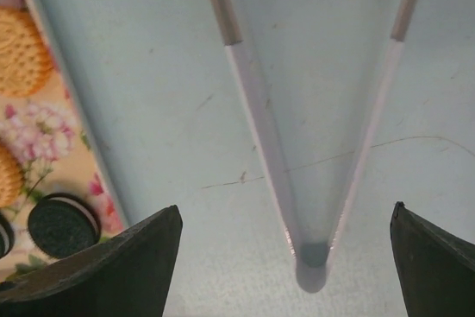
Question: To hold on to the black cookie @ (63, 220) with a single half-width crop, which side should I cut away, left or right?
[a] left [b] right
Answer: b

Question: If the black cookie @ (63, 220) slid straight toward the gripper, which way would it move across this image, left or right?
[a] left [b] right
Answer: b

